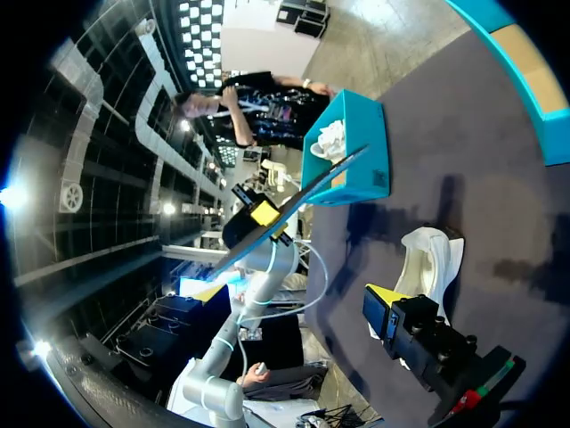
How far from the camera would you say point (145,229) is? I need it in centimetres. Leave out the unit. 448.5
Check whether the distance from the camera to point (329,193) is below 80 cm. Yes.
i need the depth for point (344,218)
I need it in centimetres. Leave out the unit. 68.5
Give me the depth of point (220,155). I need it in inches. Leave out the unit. 270.1
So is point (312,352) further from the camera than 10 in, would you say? Yes.
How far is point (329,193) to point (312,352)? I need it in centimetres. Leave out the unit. 88.1
